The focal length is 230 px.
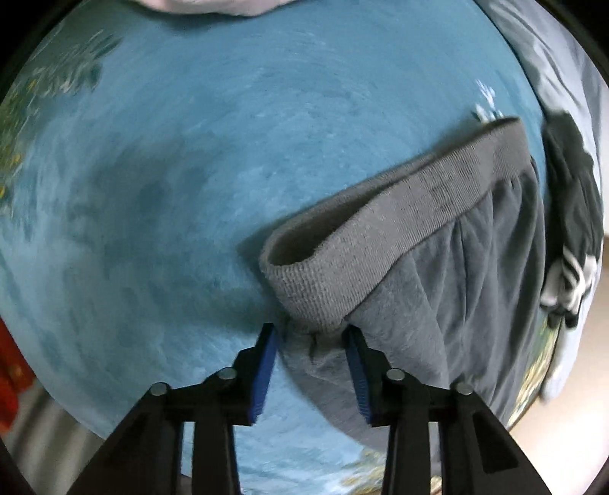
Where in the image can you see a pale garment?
[213,5]

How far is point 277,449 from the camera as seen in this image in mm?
160

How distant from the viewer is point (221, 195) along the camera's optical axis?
4.60 inches

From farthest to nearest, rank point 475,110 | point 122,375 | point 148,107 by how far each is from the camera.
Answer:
point 475,110 → point 122,375 → point 148,107

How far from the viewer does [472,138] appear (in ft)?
0.479

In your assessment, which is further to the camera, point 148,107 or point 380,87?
point 380,87

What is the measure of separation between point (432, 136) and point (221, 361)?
0.714ft

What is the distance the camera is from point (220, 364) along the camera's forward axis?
0.136 meters

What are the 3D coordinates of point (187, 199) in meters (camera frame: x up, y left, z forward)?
(0.035, 0.066, 0.112)

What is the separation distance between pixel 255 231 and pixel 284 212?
0.019 metres

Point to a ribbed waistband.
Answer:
(380,228)

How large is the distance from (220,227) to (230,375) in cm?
8.0

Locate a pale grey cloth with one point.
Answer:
(551,50)

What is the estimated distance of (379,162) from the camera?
13.4 cm

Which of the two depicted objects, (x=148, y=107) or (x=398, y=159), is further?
(x=398, y=159)

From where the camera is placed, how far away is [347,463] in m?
0.197

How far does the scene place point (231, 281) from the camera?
0.127m

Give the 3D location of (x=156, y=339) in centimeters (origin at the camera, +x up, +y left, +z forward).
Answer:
(-4.8, 9.7, 12.2)

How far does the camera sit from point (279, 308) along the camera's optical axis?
0.137 m
